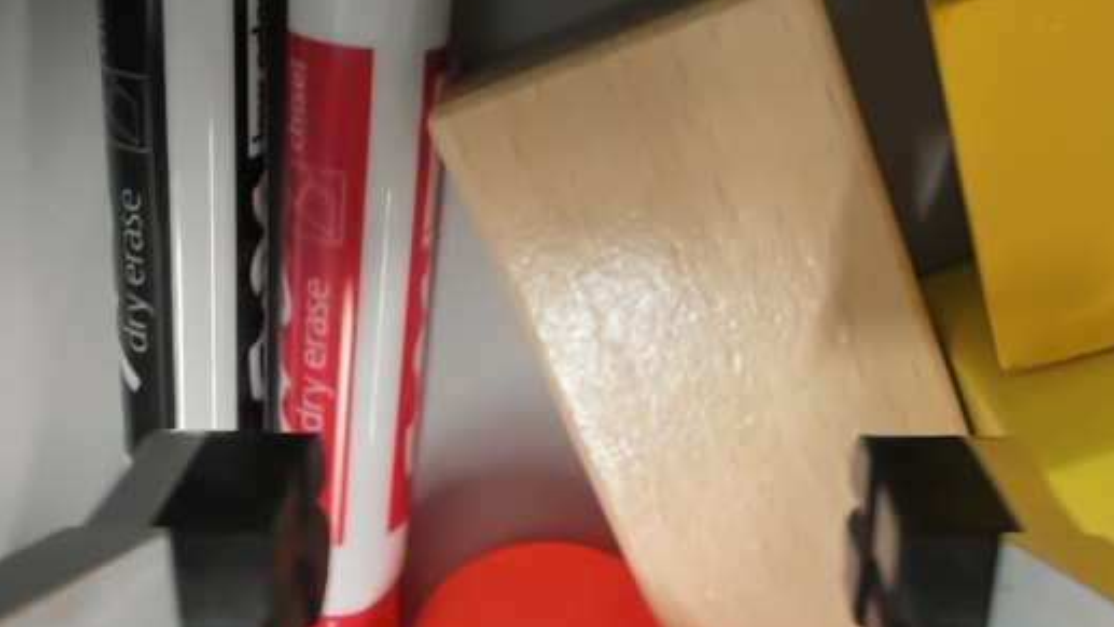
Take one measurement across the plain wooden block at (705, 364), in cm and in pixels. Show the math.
True span: about 4.4 cm
Edges: (565, 423), (913, 278)
Span in the image = sqrt((913 - 565)^2 + (423 - 278)^2) = 377 px
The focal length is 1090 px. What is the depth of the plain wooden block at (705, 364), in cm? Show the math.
Distance = focal length * true span / span in the image = 1090 * 4.4 / 377 = 12.7 cm
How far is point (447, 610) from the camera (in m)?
0.145
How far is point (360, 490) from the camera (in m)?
0.138
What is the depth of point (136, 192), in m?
0.126
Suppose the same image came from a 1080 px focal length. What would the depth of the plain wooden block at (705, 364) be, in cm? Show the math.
Distance = focal length * true span / span in the image = 1080 * 4.4 / 377 = 12.6 cm
